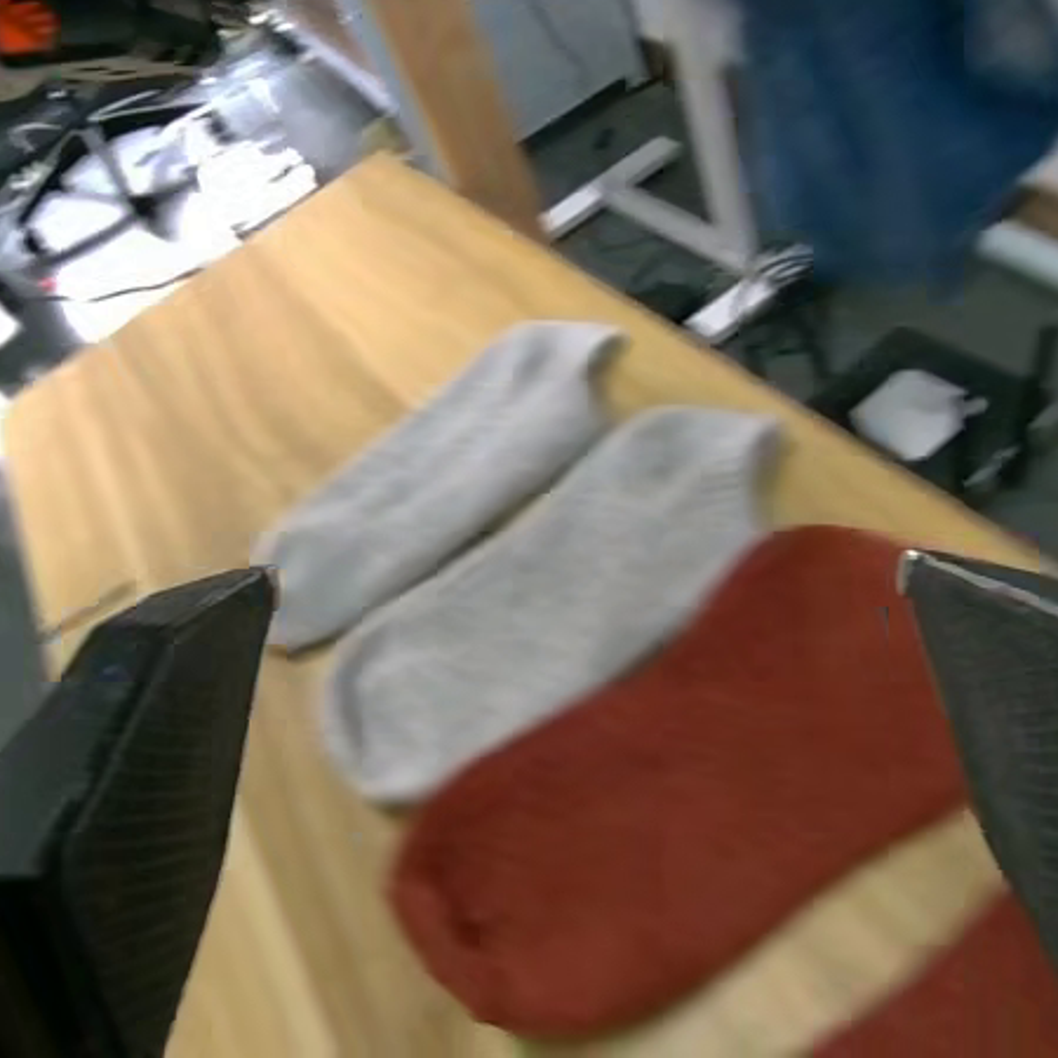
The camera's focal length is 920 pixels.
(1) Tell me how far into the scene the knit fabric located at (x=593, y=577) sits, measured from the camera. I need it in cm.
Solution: 28.3 cm or so.
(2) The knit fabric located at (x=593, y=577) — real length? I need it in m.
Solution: Best guess, 0.170 m.
